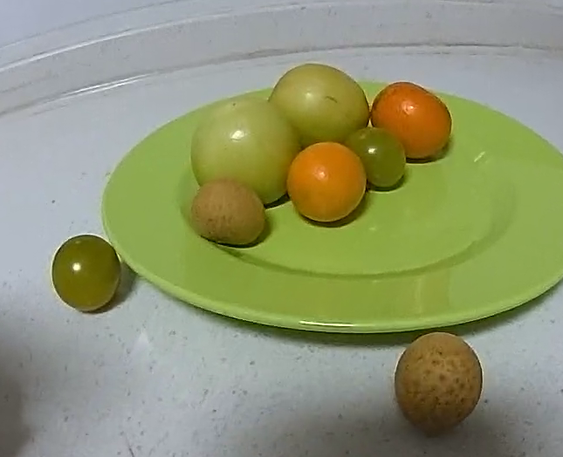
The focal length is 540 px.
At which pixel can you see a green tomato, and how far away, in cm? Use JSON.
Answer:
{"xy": [85, 272], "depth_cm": 18.6}

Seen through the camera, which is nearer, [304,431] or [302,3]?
[304,431]

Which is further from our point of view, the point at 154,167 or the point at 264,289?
the point at 154,167

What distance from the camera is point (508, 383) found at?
15.5cm

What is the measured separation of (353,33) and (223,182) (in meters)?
0.323

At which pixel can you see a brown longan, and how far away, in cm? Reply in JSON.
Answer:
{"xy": [440, 379], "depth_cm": 13.3}

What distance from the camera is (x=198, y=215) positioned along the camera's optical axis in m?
0.208

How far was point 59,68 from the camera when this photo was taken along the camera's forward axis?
0.436m

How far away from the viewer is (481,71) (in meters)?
0.425

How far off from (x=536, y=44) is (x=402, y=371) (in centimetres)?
49.4

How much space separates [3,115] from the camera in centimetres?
44.0

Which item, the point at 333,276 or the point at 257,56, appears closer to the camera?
the point at 333,276

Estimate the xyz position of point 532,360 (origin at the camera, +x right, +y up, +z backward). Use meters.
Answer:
(0.085, -0.040, -0.163)

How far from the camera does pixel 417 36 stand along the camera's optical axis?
0.483 metres

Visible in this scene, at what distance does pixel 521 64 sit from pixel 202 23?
0.933 ft

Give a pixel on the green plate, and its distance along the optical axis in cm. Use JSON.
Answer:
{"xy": [488, 257], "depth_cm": 18.9}

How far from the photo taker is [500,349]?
0.167 meters

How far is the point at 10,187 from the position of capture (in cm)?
30.5

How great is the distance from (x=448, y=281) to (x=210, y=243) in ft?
0.299

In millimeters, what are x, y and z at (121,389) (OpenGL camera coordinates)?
(-52, -51, -164)
